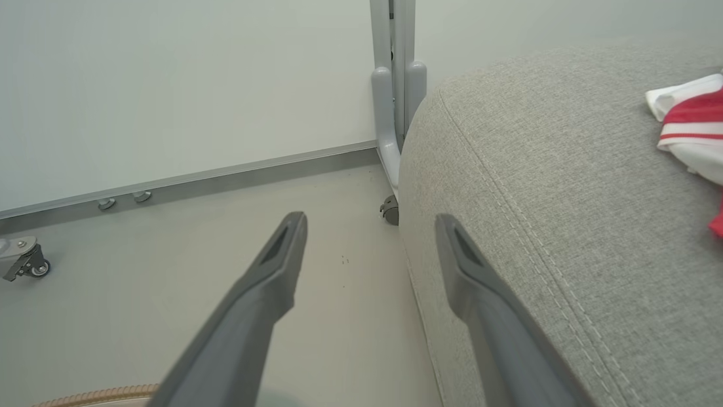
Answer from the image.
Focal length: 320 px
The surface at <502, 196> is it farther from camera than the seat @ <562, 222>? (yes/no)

yes

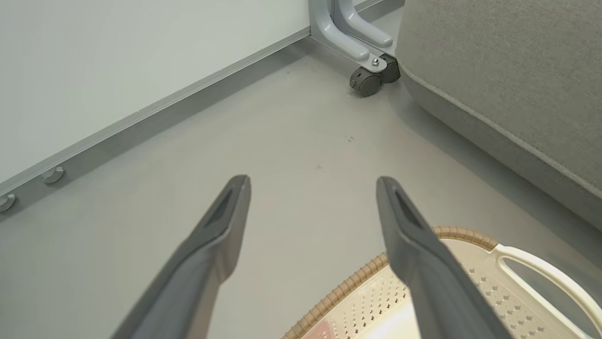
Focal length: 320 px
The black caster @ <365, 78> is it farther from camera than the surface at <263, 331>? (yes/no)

yes

